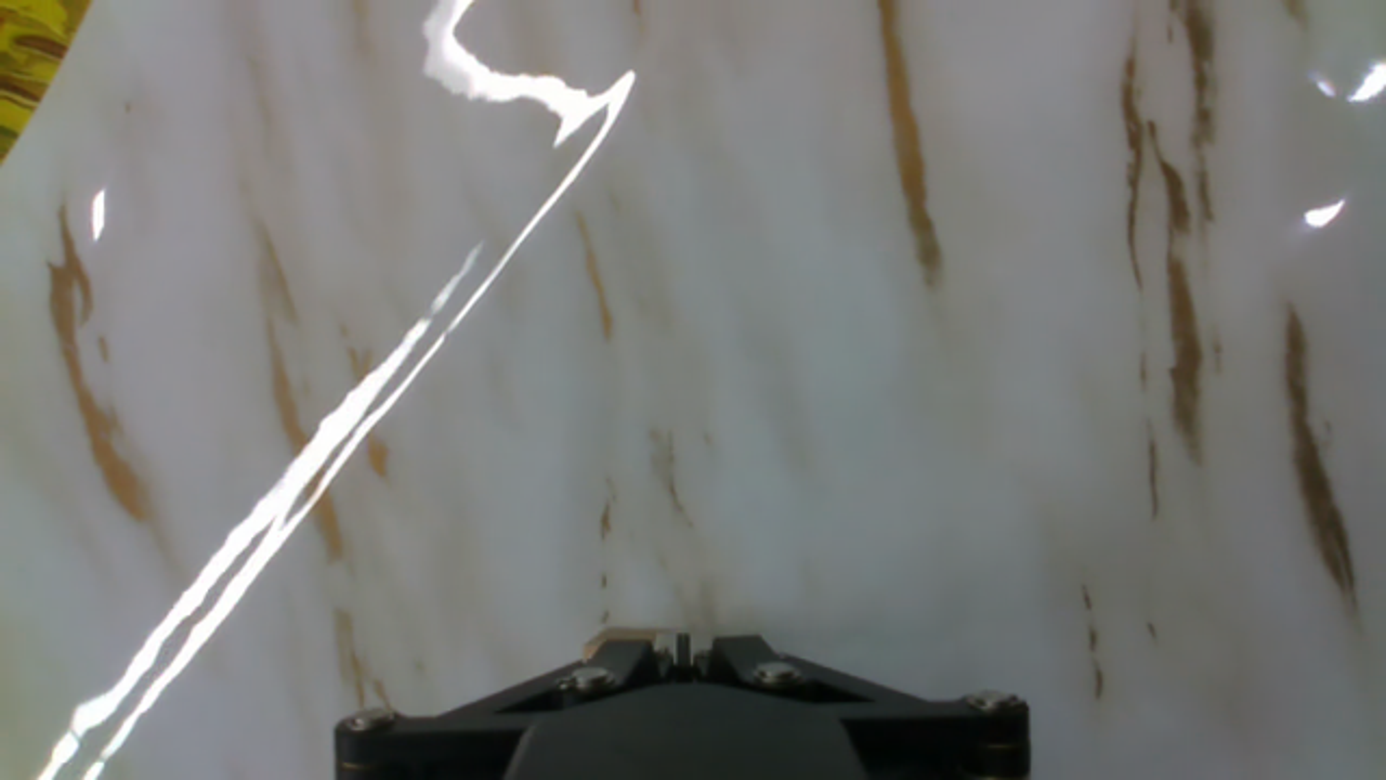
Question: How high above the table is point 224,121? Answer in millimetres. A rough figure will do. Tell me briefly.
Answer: It's 0 millimetres up.

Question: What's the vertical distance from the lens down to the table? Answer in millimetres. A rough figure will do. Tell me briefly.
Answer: The camera is at 266 millimetres.

